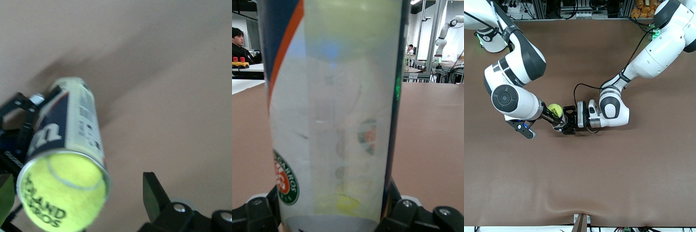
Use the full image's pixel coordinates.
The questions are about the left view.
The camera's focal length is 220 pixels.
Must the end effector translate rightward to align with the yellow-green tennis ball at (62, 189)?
no
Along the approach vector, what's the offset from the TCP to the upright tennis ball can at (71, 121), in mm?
Around 45 millimetres forward.
